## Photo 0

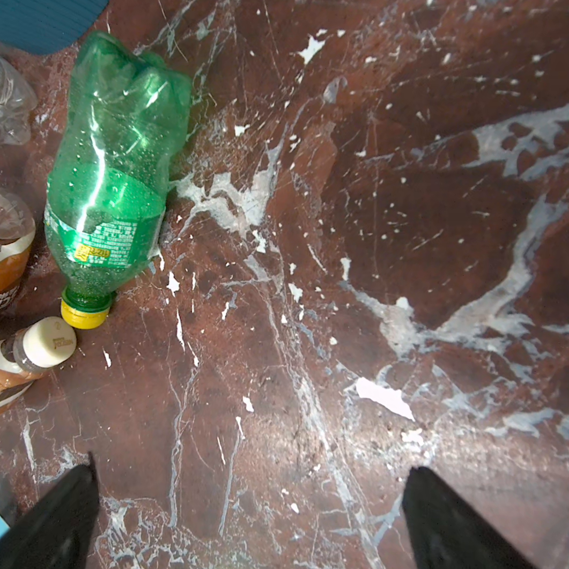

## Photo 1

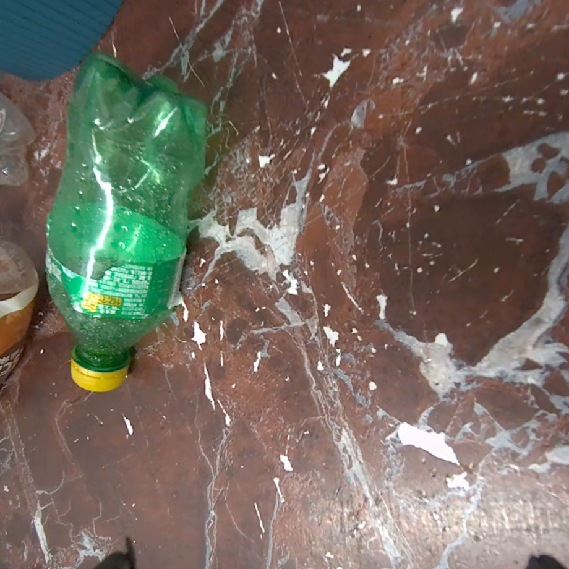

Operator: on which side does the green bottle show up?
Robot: Left.
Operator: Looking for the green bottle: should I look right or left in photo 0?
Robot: Left.
